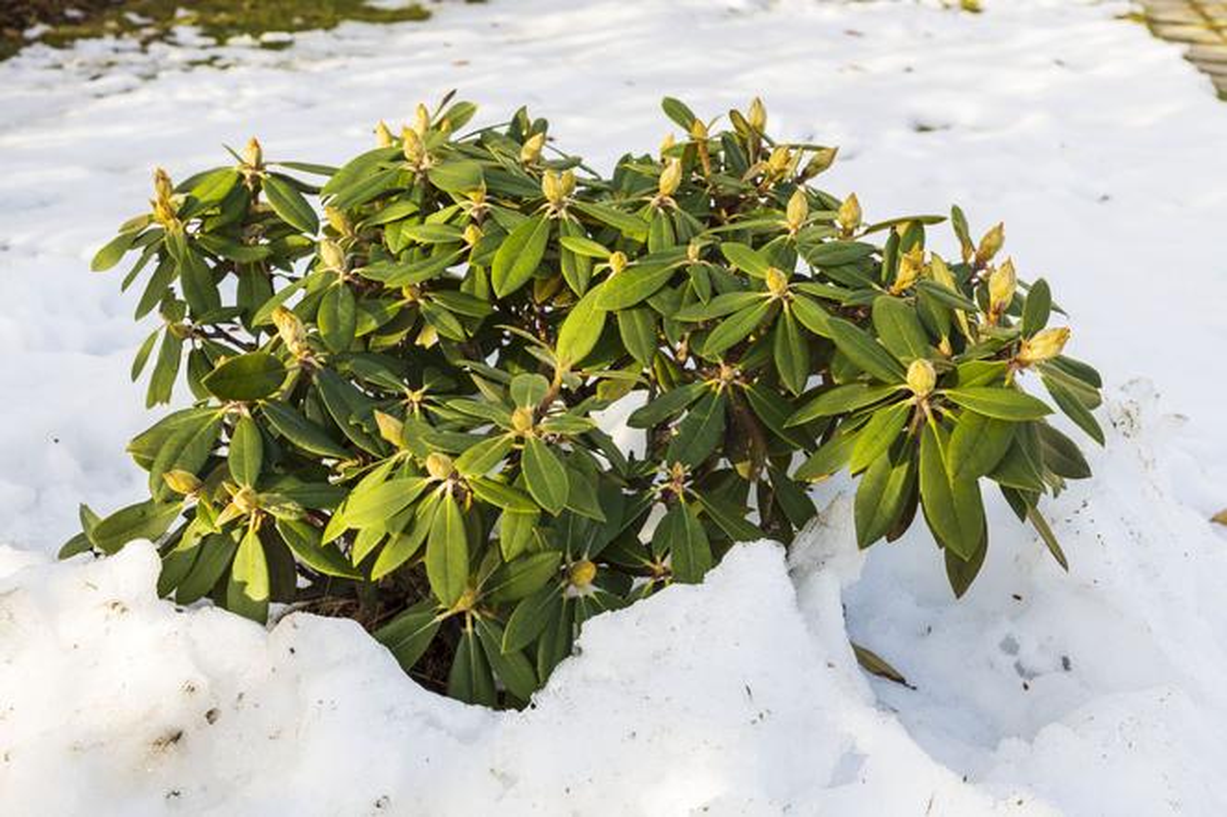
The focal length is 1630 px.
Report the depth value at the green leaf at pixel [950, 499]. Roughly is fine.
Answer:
around 1.3 m
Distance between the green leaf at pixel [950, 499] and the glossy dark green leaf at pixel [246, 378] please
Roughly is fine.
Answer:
around 0.6 m
